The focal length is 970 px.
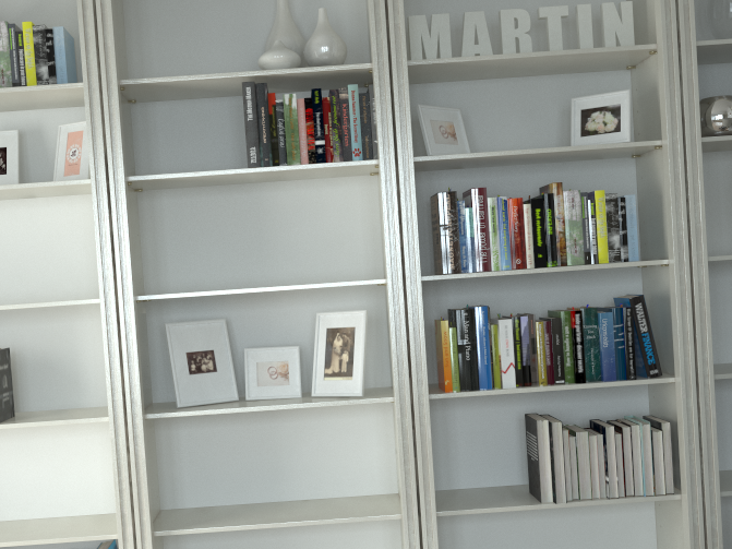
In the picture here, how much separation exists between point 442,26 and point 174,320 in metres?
1.44

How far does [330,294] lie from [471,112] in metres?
0.86

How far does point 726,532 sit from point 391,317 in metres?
1.60

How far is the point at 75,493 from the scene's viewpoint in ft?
11.7

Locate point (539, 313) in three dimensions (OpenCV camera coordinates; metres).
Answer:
(0.65, 0.15, 3.70)

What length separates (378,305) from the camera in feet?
12.0

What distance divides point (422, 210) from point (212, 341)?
0.93 m

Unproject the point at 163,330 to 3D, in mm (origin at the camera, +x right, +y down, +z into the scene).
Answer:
(-764, 209, 3600)

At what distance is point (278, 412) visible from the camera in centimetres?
363

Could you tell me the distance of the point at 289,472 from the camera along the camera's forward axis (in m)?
3.63

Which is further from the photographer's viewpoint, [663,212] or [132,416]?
[663,212]

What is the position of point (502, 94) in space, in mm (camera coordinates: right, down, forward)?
(508, -672, 3698)

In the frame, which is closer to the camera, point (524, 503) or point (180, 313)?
point (524, 503)

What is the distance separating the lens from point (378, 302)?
3.66 m

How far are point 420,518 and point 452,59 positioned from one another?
157cm

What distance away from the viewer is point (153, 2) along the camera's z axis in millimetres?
3610

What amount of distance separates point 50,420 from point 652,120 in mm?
2362

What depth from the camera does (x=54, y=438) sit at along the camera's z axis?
3567 mm

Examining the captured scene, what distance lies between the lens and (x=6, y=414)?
3.34 metres

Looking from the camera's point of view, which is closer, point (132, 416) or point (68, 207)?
point (132, 416)

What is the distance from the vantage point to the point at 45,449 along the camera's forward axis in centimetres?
356
